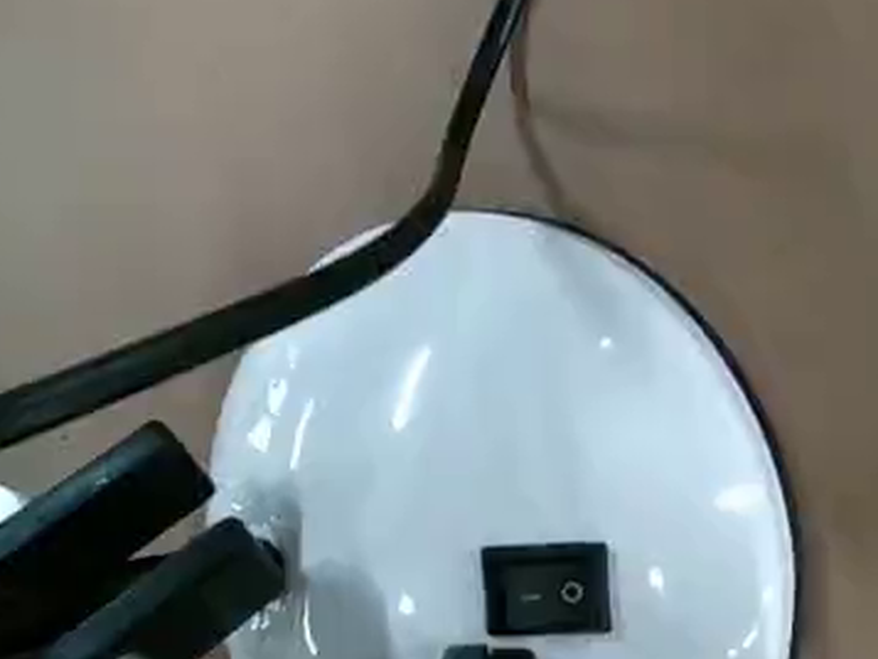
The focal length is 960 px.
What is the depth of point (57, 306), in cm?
26.9
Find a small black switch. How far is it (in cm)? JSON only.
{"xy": [542, 586], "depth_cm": 17.8}
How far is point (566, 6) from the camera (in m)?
0.185
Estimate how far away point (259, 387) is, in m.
0.211
